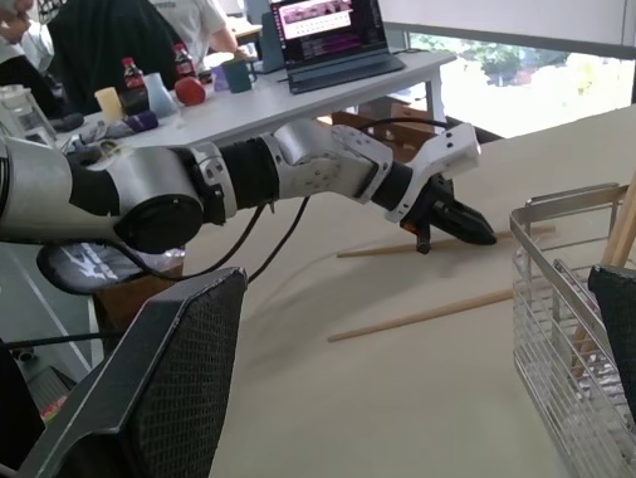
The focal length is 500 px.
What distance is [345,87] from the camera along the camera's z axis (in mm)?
1319

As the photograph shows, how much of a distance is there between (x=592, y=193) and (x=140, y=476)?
304 millimetres

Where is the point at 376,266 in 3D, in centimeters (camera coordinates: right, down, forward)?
(6.2, 2.9, 52.1)

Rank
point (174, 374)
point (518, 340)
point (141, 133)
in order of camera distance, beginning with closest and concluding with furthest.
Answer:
point (174, 374), point (518, 340), point (141, 133)

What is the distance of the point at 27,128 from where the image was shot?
49.86 inches

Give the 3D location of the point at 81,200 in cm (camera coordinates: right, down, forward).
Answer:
(-16.6, -2.7, 35.9)

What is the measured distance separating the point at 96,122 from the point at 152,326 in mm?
1585

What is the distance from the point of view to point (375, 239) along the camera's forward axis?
567mm

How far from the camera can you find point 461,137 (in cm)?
47.2

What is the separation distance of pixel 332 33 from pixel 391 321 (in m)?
1.22

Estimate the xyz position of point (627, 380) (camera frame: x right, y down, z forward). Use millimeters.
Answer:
(54, 25, 84)

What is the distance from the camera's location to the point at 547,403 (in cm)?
31.6

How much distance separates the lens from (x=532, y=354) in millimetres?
324

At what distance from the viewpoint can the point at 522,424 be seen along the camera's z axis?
1.057 ft

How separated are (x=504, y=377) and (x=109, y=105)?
1.33 meters

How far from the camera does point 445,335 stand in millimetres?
412

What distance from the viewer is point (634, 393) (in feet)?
0.27

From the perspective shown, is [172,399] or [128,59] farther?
[128,59]

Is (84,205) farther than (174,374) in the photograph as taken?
Yes

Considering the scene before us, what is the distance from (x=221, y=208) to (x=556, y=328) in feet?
0.90

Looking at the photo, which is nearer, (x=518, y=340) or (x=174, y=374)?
(x=174, y=374)

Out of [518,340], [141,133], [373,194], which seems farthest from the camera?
[141,133]

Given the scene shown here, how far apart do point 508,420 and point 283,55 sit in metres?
1.37
